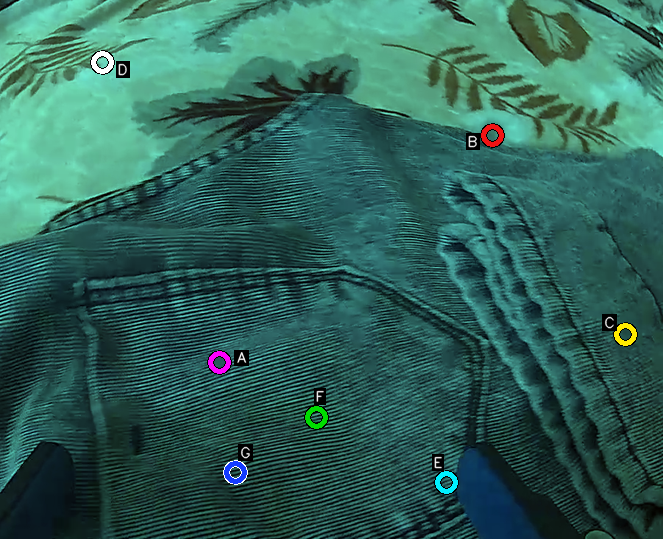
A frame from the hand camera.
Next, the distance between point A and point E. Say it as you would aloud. Eight centimetres.
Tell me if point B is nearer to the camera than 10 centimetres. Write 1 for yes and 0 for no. 0
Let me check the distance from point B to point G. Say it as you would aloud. Twenty-one centimetres.
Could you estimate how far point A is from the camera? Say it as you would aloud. Fourteen centimetres.
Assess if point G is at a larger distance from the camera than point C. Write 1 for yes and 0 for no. 0
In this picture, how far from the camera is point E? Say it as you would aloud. Twelve centimetres.
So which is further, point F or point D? Point D.
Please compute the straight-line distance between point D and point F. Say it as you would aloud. Thirty-three centimetres.
